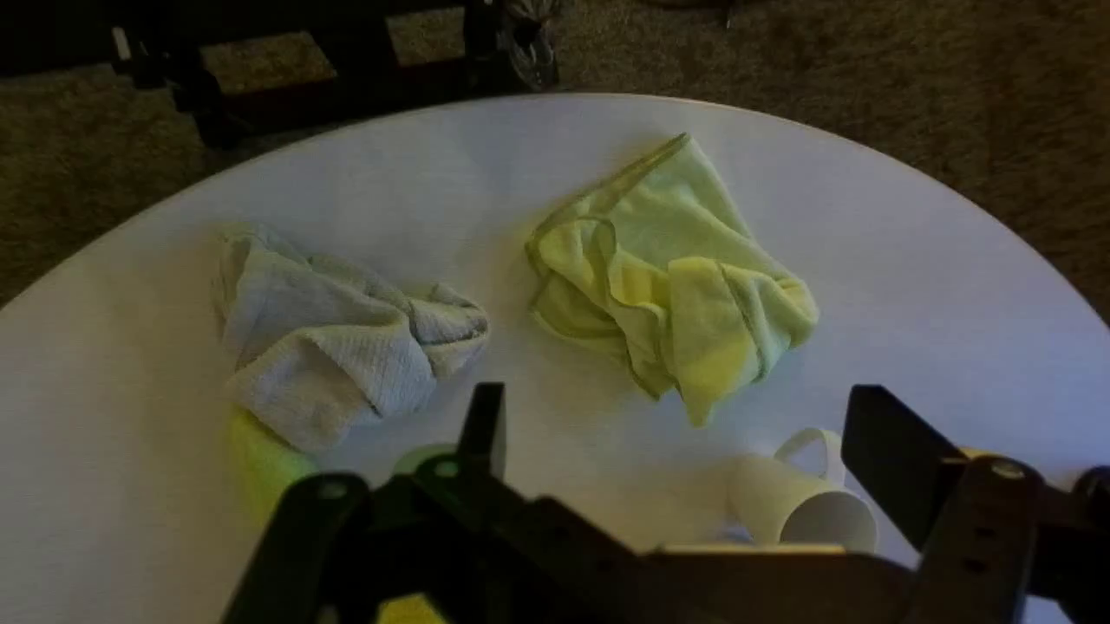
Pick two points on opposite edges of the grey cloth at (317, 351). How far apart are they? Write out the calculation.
Actual span ~ 14.9 cm
Opposite edges: (224, 323), (435, 387)
Apparent span = sqrt((435 - 224)**2 + (387 - 323)**2) = 220 px
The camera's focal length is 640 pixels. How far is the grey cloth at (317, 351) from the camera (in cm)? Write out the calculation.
Distance = focal length * actual span / apparent span = 640 * 14.9 / 220 = 43.3 cm
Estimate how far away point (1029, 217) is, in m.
1.39
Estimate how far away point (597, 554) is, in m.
0.09
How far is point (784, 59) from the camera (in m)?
1.27
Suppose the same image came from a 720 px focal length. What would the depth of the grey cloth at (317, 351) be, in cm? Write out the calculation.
Distance = focal length * actual span / apparent span = 720 * 14.9 / 220 = 48.8 cm
